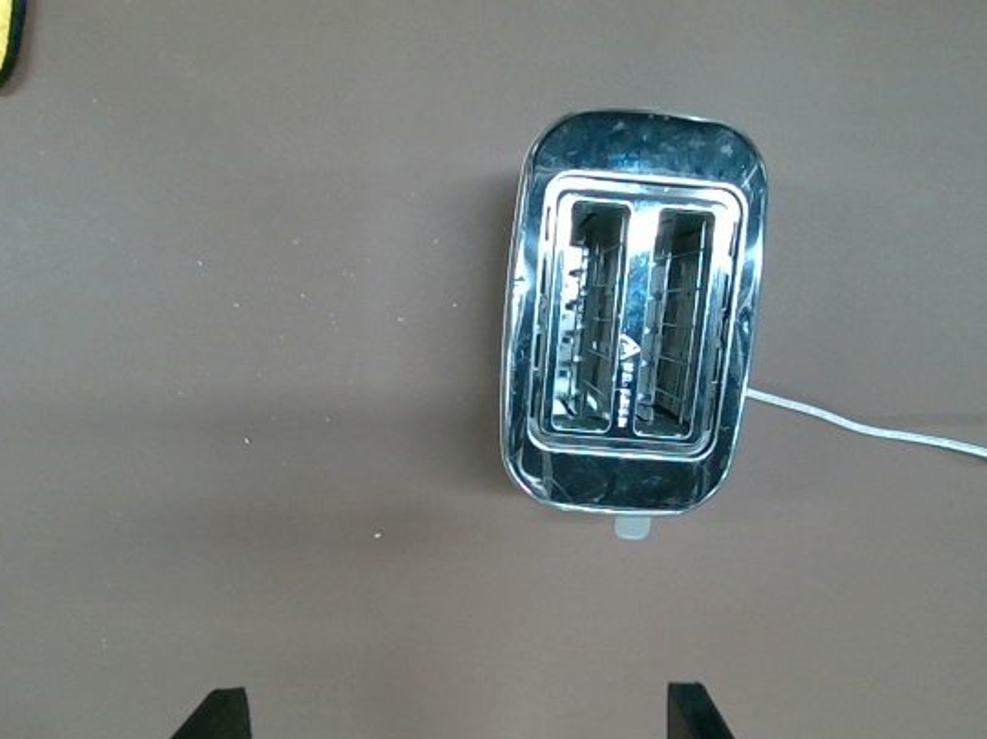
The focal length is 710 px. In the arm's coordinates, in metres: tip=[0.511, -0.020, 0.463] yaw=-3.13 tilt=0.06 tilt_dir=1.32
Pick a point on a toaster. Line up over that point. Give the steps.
Toaster: at (633, 336)
Going straight down, the gripper lands at: (496, 419)
Offset right in the picture ~ 0.089 m
Offset up in the picture ~ 0.075 m
Picture right, in the arm's axes = (cos(yaw), sin(yaw)) = (cos(-3.13), sin(-3.13)) = (-1.000, -0.012)
Picture up, in the arm's axes = (-sin(yaw), cos(yaw)) = (0.012, -1.000)
Move = offset right * picture right + offset up * picture up = 0.089 * (-1.000, -0.012) + 0.075 * (0.012, -1.000) = (-0.088, -0.076) m
Goal = tip + move = (0.511, -0.020) + (-0.088, -0.076) = (0.423, -0.096) m
Length of the move = sqrt((-0.088)**2 + (-0.076)**2) = 0.116 m
Lined up before moving (within 0.02 m)? 0.116 >= 0.02, so no
